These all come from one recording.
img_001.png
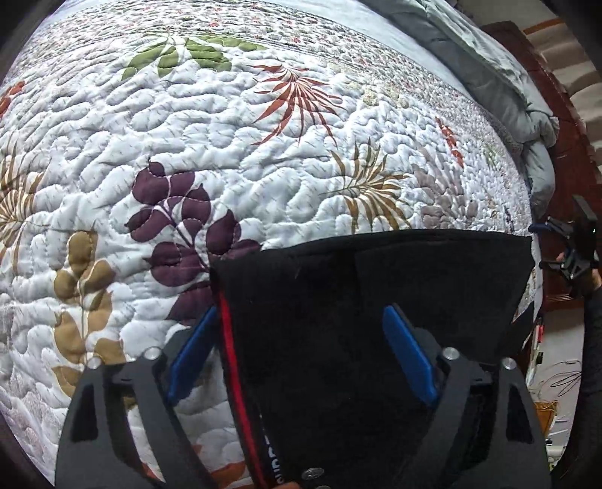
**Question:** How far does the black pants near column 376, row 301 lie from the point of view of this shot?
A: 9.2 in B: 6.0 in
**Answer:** B: 6.0 in

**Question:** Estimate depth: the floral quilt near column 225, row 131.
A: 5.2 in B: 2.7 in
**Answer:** A: 5.2 in

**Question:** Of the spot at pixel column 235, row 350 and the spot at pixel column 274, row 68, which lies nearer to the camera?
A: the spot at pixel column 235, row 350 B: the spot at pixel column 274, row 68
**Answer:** A: the spot at pixel column 235, row 350

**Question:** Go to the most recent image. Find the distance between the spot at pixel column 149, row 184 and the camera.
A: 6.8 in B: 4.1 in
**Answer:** B: 4.1 in

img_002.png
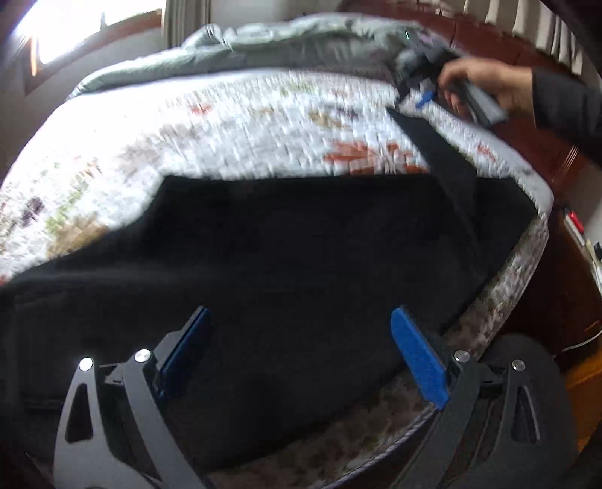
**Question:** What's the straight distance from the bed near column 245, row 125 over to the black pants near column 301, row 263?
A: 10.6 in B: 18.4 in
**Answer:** A: 10.6 in

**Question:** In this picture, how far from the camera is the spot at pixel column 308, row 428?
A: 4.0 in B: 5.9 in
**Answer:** A: 4.0 in

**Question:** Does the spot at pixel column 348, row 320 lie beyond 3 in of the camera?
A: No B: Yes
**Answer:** B: Yes

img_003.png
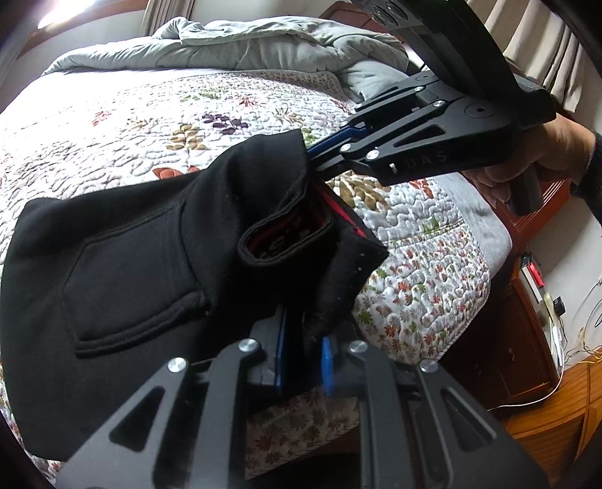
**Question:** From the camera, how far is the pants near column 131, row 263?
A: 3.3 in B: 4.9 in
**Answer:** B: 4.9 in

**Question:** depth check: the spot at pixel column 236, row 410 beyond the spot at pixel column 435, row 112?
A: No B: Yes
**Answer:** A: No

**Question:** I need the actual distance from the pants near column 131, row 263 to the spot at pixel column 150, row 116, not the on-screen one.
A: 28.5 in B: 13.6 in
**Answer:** B: 13.6 in

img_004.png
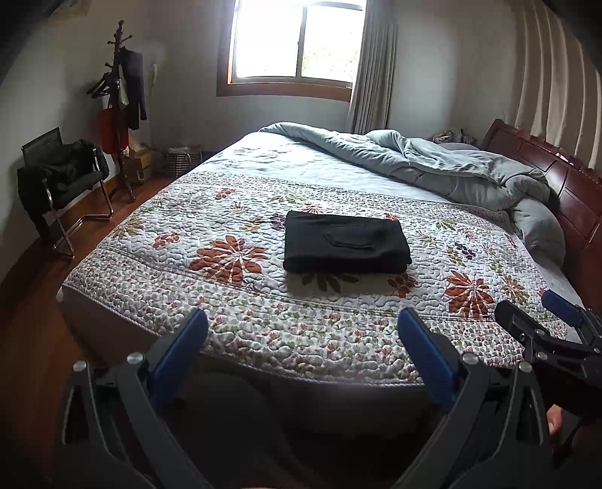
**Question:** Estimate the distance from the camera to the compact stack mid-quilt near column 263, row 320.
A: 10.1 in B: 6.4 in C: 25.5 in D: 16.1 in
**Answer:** D: 16.1 in

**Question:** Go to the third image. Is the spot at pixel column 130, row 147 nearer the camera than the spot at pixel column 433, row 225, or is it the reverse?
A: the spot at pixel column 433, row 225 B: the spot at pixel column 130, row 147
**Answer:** B: the spot at pixel column 130, row 147

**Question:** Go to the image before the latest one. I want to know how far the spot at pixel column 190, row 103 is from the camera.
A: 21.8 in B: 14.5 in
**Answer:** B: 14.5 in

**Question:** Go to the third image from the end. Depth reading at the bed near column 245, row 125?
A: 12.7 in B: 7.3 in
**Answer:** A: 12.7 in

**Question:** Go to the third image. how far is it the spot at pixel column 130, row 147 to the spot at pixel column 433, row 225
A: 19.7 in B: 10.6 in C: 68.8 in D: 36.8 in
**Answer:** A: 19.7 in

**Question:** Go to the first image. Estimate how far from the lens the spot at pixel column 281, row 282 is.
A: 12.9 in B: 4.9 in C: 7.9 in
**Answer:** B: 4.9 in

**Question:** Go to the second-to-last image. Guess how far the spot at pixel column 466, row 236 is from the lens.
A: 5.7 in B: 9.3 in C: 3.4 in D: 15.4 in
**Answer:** D: 15.4 in

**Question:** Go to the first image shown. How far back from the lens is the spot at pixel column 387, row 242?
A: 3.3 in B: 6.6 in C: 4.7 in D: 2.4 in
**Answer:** B: 6.6 in

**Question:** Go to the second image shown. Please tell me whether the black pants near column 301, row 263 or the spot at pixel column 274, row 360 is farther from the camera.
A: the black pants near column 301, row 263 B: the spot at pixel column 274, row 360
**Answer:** A: the black pants near column 301, row 263

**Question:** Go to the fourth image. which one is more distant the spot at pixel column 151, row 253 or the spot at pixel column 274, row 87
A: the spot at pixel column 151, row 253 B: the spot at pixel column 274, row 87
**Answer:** B: the spot at pixel column 274, row 87

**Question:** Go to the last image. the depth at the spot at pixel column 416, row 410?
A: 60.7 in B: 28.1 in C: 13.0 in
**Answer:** C: 13.0 in

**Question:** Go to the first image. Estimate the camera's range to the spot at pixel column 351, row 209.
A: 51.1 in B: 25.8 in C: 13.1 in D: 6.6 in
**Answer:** D: 6.6 in

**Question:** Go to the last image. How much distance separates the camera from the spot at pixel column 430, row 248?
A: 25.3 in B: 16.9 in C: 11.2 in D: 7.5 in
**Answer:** A: 25.3 in

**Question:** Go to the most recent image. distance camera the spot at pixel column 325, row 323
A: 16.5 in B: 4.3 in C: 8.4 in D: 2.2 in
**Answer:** A: 16.5 in

